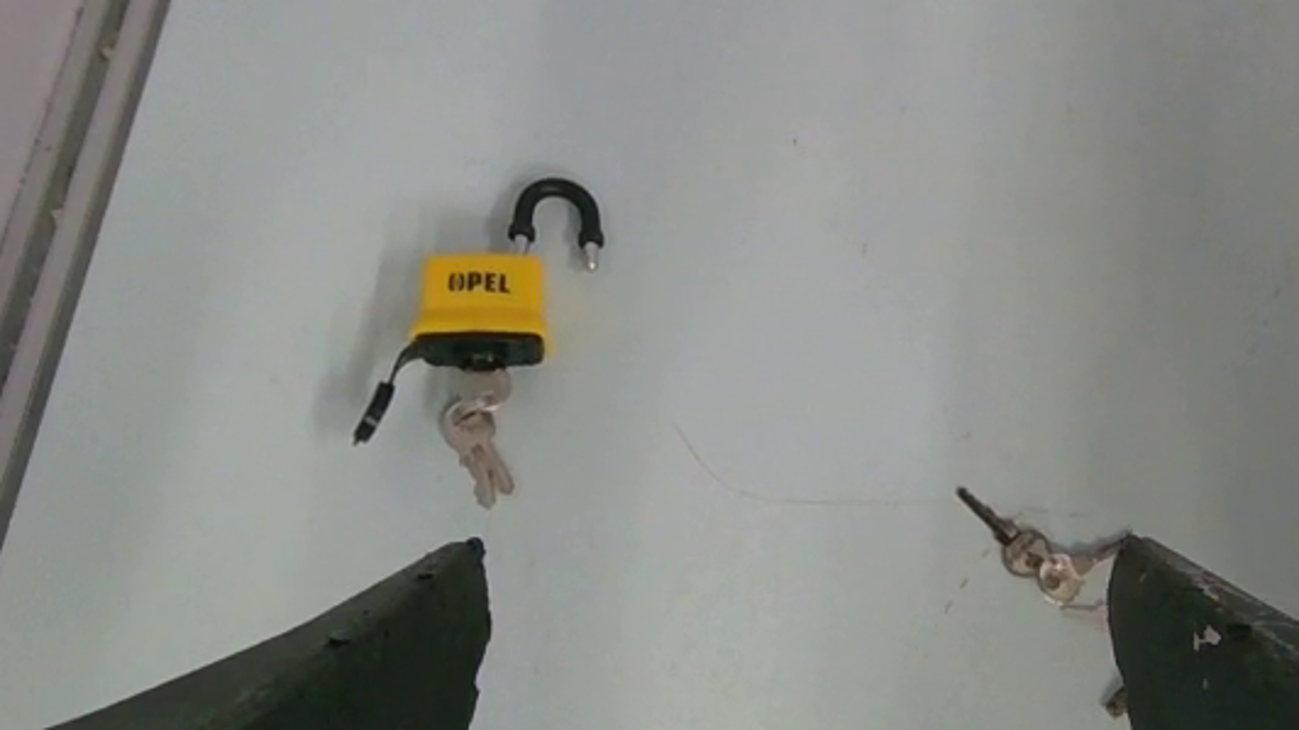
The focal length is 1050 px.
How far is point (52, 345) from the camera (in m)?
0.388
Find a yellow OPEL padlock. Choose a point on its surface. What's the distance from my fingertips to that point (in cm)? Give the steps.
Where the fingertips would meet: pixel (797, 568), depth ≈ 14.9 cm
Yellow OPEL padlock: pixel (479, 323), depth ≈ 38.0 cm
Forward = object depth - fingertip depth = 38.0 - 14.9 = 23.1 cm
Right of the fingertips ≈ -11.7 cm
Down from the fingertips ≈ -5.9 cm
Straight-line distance = √(forward² + right² + down²) = √(23.1² + (-11.7)² + (-5.9)²) = 26.6 cm
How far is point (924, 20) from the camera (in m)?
0.466
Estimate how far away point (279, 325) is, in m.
0.399
